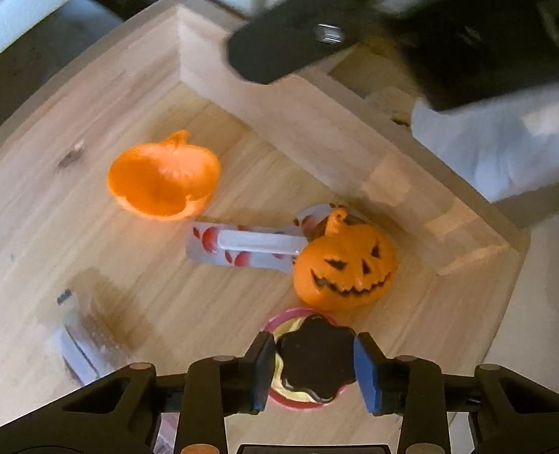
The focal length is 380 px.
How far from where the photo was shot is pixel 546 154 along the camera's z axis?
230 millimetres

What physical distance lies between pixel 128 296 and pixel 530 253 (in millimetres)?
216

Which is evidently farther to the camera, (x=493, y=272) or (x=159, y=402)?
(x=493, y=272)

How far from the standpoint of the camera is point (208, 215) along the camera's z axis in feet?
0.715

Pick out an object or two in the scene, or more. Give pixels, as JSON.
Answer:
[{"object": "small cake toy", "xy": [311, 362]}]

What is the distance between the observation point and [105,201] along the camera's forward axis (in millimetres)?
206

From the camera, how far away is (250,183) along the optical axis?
22.8 centimetres

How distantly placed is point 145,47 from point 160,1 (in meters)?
0.029

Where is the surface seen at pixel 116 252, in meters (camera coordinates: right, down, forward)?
(-0.092, 0.013, 0.200)

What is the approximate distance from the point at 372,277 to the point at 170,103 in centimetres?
16.5

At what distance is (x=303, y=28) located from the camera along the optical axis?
0.070 metres

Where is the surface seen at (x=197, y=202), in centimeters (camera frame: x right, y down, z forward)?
(-4.2, -1.3, 19.2)

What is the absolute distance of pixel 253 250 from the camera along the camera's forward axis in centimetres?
21.1

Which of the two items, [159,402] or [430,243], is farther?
[430,243]

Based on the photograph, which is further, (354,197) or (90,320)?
(354,197)

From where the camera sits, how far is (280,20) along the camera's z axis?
7.2 centimetres

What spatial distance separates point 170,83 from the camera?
23.2cm

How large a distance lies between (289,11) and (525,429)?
0.096 meters
